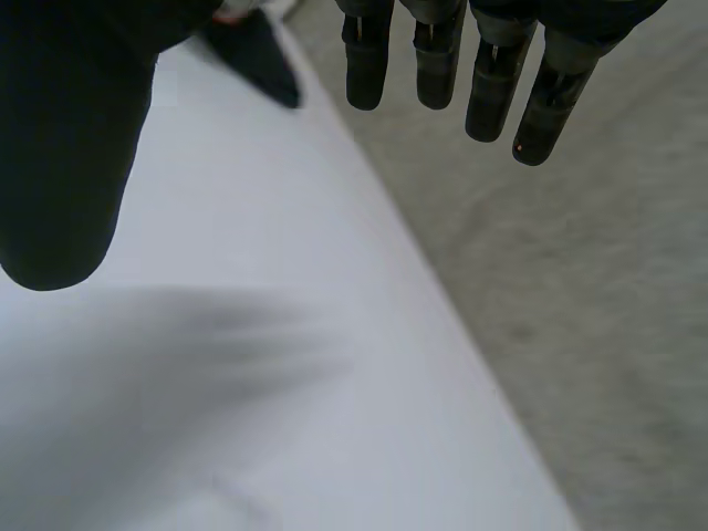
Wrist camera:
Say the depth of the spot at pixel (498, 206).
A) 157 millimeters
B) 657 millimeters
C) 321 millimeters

B) 657 millimeters

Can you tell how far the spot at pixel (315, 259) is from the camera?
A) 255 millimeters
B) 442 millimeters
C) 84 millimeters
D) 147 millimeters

B) 442 millimeters

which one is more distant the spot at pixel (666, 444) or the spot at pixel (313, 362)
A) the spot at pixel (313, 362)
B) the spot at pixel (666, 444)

B) the spot at pixel (666, 444)

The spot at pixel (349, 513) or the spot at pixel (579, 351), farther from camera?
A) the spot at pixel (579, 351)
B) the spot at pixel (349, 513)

A) the spot at pixel (579, 351)

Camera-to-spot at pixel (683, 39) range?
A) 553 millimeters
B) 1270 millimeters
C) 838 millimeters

A) 553 millimeters

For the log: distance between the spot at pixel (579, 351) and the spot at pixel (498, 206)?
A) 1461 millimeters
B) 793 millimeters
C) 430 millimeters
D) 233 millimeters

D) 233 millimeters

